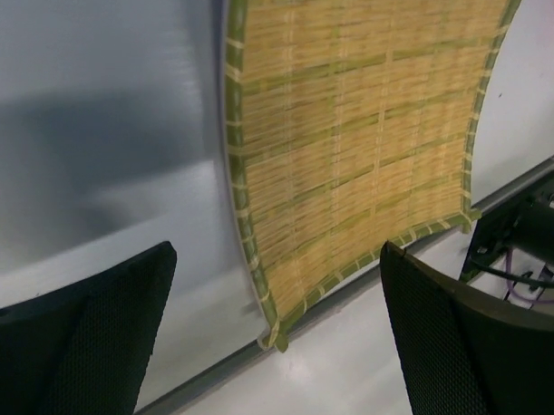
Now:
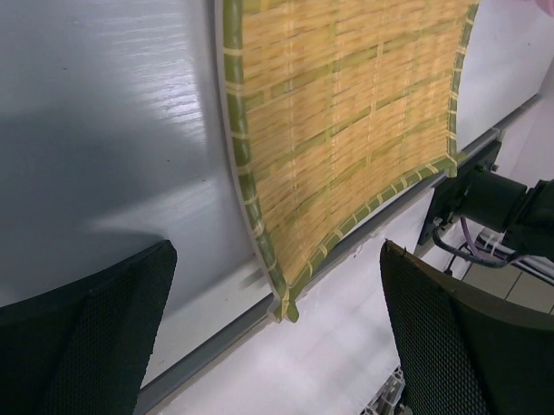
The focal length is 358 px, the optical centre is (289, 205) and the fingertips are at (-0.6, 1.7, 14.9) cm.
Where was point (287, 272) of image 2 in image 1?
[281, 305]
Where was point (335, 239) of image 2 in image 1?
[335, 281]
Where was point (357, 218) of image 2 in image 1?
[360, 264]
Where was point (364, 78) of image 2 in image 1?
[366, 140]
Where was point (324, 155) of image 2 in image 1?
[324, 204]
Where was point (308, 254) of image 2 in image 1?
[305, 291]
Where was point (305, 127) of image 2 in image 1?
[303, 180]
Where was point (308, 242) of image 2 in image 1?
[305, 281]
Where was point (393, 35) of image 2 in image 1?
[395, 104]
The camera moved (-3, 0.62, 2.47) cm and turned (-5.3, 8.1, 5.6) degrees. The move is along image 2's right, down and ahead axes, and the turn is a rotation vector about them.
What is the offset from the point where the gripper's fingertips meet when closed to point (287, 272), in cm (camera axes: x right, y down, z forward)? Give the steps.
Match in image 1: (281, 305)
Lens distortion: small
Corrected for the turn = (281, 305) rotated by (5.3, -8.1, -5.6) degrees = (239, 274)
Shift in x = 239 - 287 = -48 px
Pixels from centre = 239 - 289 = -50 px
Depth = (focal length · move right - pixels from centre · move ahead) / shift = (358 · (-3) - (-50) · 2.47) / (-48) = (-1074 - (-123.5)) / (-48) = -950.5 / (-48) = 19.8 cm
Right of the camera = (x - centre x) · depth / focal length = (287 - 289) · 19.8 / 358 = -0.1 cm
Down from the camera = (y - centre y) · depth / focal length = (272 - 205) · 19.8 / 358 = 3.7 cm
Offset = (right, down, depth) - fingertips = (-0.1, 3.7, 19.8) - (-0.6, 1.7, 14.9) = (0.5, 2.0, 4.9) cm
Between the fingers? no
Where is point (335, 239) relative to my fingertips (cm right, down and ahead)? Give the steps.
Match in image 1: (335, 281)
Lens distortion: small
Corrected for the turn = (335, 281) rotated by (5.3, -8.1, -5.6) degrees = (289, 244)
Shift in x = 289 - 335 = -46 px
Pixels from centre = 289 - 289 = 0 px
Depth = (focal length · move right - pixels from centre · move ahead) / shift = (358 · (-3) - 0 · 2.47) / (-46) = (-1074 - 0) / (-46) = -1074 / (-46) = 23.3 cm
Right of the camera = (x - centre x) · depth / focal length = (335 - 289) · 23.3 / 358 = 3.0 cm
Down from the camera = (y - centre y) · depth / focal length = (239 - 205) · 23.3 / 358 = 2.2 cm
Offset = (right, down, depth) - fingertips = (3.0, 2.2, 23.3) - (-0.6, 1.7, 14.9) = (3.6, 0.5, 8.4) cm
Between the fingers? no
